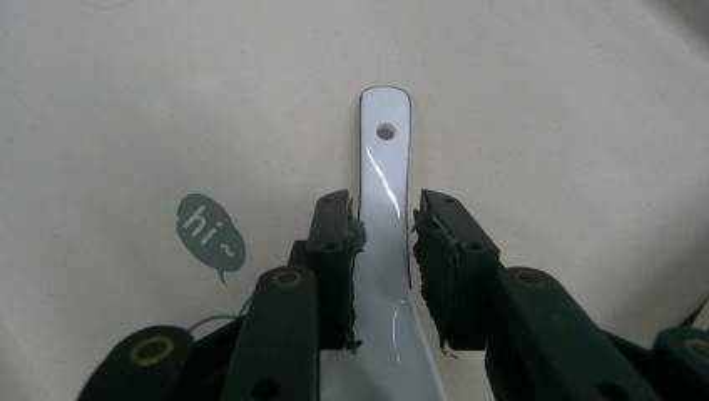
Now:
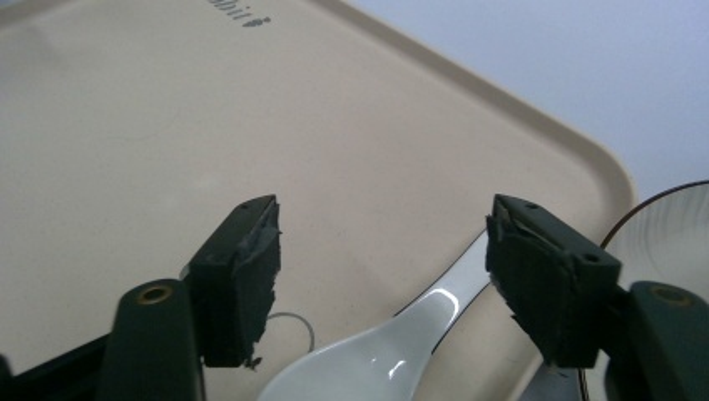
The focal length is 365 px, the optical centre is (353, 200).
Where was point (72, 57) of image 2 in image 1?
out of view
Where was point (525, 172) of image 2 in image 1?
[655, 100]
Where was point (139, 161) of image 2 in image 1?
[115, 43]
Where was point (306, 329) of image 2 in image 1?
hidden
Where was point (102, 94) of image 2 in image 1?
out of view
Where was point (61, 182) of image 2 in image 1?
[20, 69]
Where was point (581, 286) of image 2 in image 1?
on the gripper
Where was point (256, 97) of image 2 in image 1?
out of view
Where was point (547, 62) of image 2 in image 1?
out of view
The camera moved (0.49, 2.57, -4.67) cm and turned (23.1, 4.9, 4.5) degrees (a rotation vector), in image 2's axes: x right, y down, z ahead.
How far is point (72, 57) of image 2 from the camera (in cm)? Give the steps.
Same point in image 1: out of view, so can't triangulate
Depth by eye ≈ 23.6 cm
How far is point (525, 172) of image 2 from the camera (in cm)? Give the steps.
Same point in image 1: (655, 100)
Lens distortion: small
Without the rotation = (655, 100) rotated by (-23.1, -4.9, -4.5) degrees = (594, 231)
Shift in x = 594 - 525 = 69 px
Pixels from centre = 594 - 353 = 241 px
Depth = (focal length · move right - pixels from centre · move ahead) / shift = (365 · 0.49 - 241 · (-4.67)) / 69 = (178.85 - (-1125.47)) / 69 = 1304.32 / 69 = 18.9 cm
